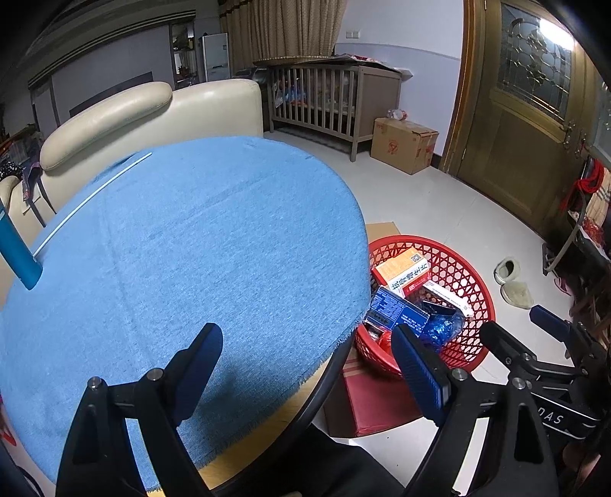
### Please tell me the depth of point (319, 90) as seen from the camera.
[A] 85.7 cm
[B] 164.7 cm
B

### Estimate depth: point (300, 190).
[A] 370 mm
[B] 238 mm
A

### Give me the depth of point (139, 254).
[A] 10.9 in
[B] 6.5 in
A

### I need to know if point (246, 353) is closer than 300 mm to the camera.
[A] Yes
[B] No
A

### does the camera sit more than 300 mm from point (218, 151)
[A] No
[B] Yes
B

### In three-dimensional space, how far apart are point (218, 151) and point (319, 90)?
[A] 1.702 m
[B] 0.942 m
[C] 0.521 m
A

